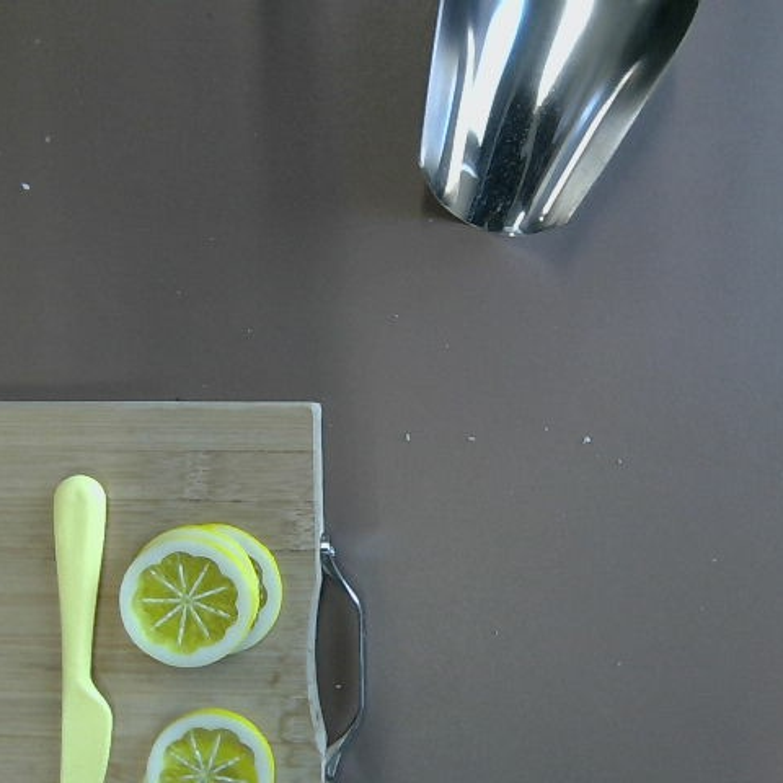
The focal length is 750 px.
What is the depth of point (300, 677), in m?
0.343
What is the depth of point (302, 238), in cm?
34.0
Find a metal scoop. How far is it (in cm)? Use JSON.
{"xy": [539, 82], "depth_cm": 30.8}
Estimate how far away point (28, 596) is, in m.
0.341
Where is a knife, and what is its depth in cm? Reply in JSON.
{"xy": [79, 504], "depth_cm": 32.8}
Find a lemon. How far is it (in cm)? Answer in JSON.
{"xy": [212, 746], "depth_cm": 33.7}
